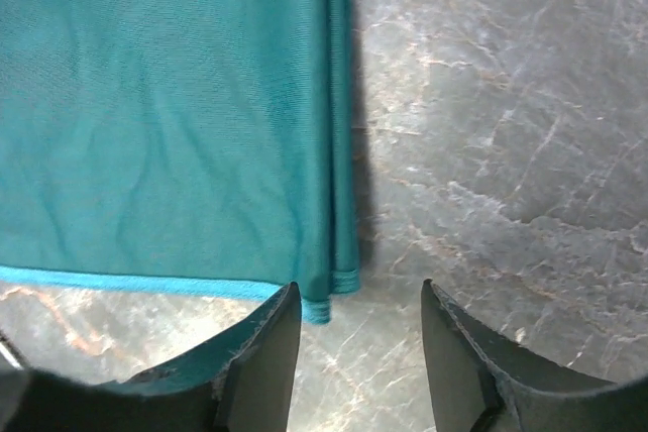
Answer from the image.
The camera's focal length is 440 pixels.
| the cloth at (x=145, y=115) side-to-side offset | Left: 3.7 inches. |
